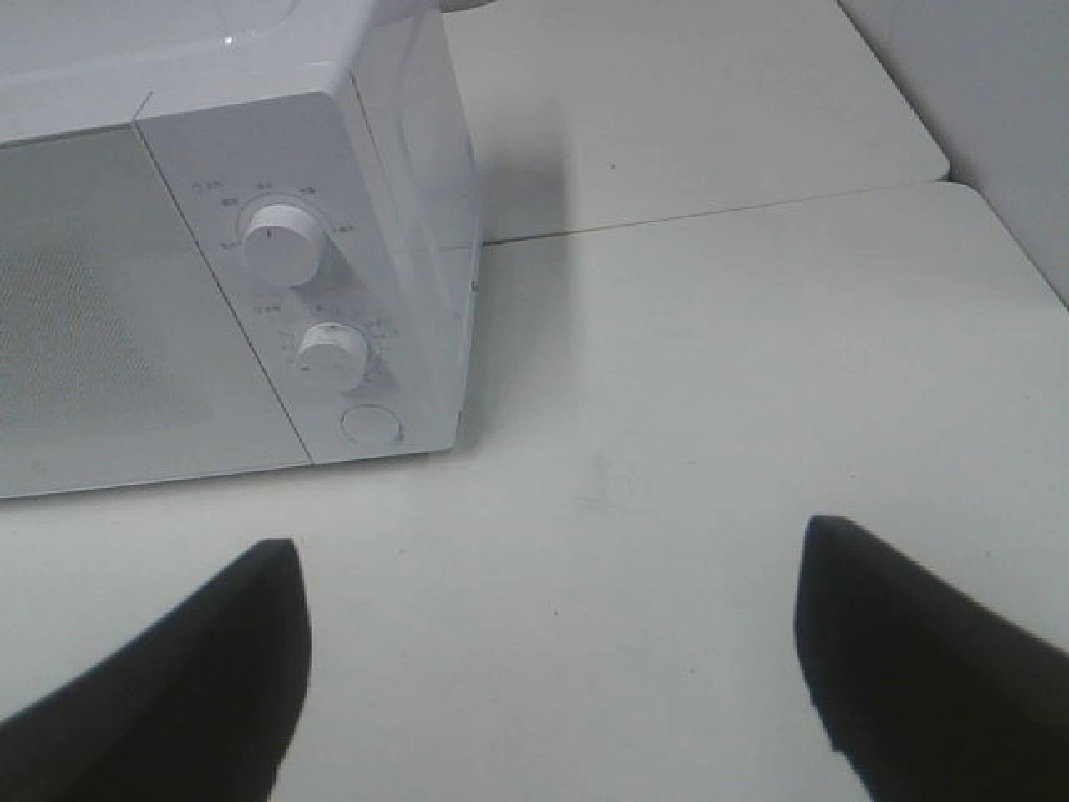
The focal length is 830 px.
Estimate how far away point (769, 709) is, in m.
0.388
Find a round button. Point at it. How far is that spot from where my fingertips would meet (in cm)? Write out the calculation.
Where the fingertips would meet: pixel (536, 587), depth ≈ 12.0 cm
Round button: pixel (284, 241), depth ≈ 39.1 cm
Forward = object depth - fingertip depth = 39.1 - 12.0 = 27.1 cm
Right of the fingertips ≈ -11.7 cm
Down from the fingertips ≈ -9.2 cm
Total distance = sqrt(forward^2 + right^2 + down^2) = sqrt(27.1^2 + (-11.7)^2 + (-9.2)^2) = 30.9 cm
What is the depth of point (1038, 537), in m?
0.440
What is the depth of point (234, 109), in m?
0.363
